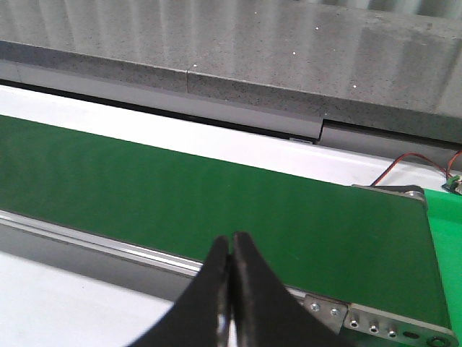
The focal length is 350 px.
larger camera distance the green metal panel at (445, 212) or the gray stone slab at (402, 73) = the gray stone slab
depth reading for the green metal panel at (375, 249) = 33.1 cm
